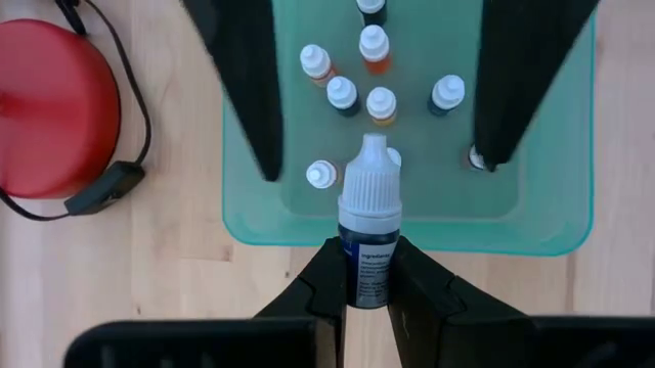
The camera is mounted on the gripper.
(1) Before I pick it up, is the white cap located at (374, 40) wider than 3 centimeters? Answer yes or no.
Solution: no
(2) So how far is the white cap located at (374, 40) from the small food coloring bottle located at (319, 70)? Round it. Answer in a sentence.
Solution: Measured point to point, the white cap located at (374, 40) and the small food coloring bottle located at (319, 70) are 4 centimeters apart.
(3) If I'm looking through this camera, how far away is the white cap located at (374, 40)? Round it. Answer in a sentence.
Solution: From the look of it, the white cap located at (374, 40) is 19 centimeters from the camera.
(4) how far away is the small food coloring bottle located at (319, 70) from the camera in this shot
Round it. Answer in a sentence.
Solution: Measured from the camera, the small food coloring bottle located at (319, 70) is 21 centimeters away.
